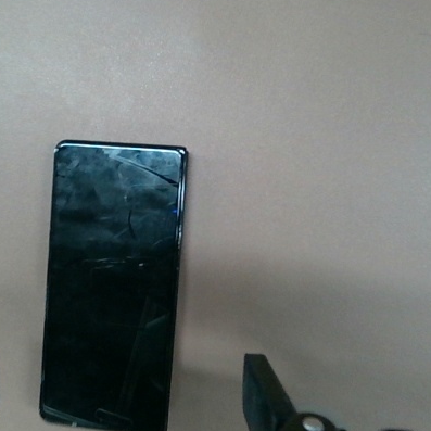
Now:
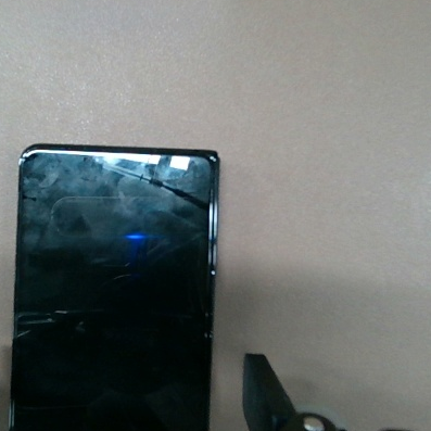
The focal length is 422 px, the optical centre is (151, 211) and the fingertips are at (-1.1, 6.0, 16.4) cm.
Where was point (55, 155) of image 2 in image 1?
[78, 147]
